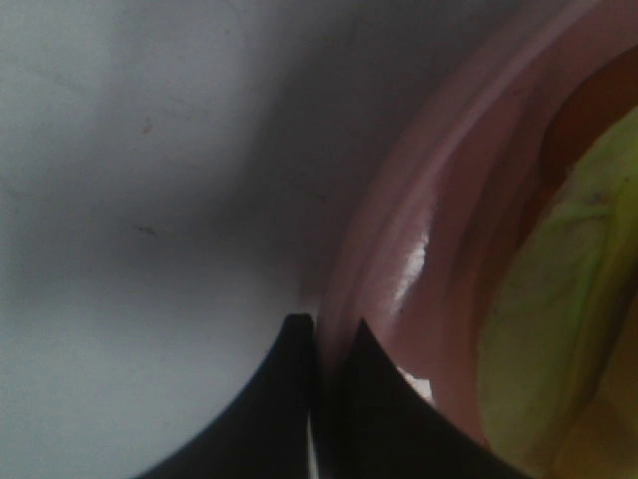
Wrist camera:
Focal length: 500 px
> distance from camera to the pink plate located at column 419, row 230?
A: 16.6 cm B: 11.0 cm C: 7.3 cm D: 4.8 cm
B
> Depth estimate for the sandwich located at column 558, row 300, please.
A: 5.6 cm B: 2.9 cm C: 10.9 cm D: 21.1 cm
C
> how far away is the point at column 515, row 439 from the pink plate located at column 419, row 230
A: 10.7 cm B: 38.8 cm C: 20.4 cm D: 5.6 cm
D
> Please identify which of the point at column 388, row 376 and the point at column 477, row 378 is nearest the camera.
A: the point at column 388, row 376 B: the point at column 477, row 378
A
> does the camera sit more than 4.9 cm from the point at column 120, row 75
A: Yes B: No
A
